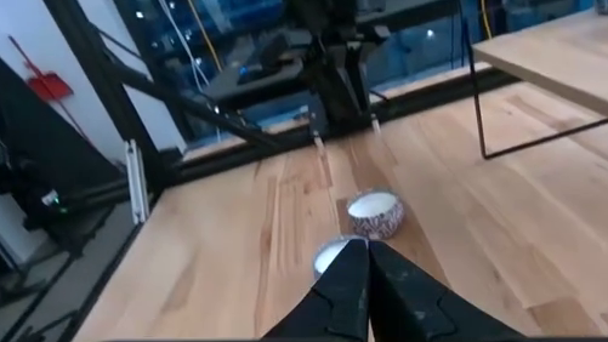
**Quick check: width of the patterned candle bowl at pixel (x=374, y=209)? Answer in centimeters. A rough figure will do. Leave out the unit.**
6

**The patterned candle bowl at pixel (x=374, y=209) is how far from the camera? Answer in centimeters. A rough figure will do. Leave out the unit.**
43

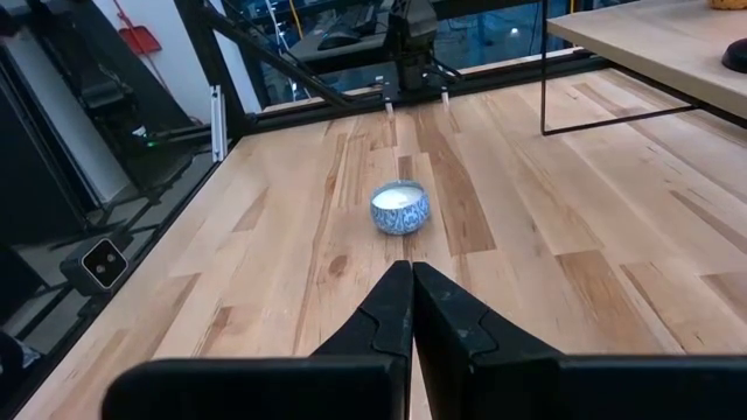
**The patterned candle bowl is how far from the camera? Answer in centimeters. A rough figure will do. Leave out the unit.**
40

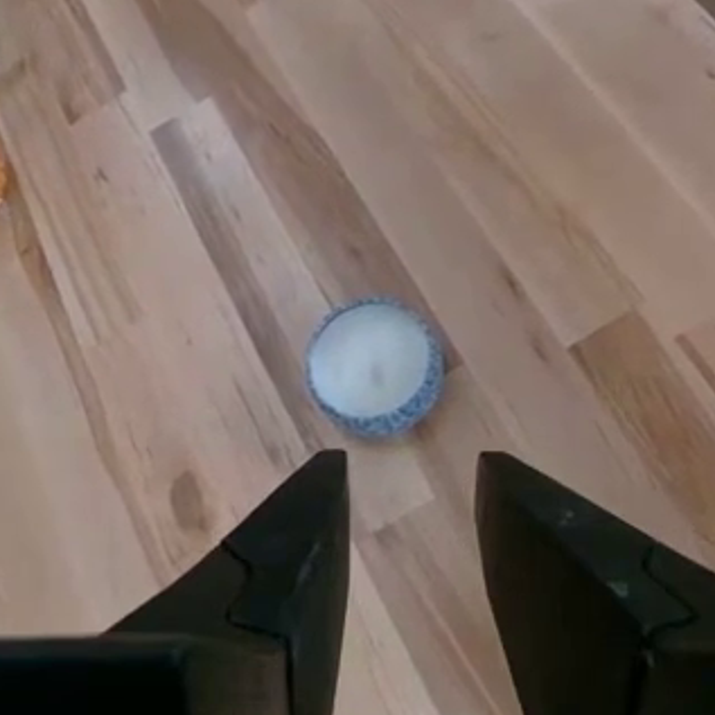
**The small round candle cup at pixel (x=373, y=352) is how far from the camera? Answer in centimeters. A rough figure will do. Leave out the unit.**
34

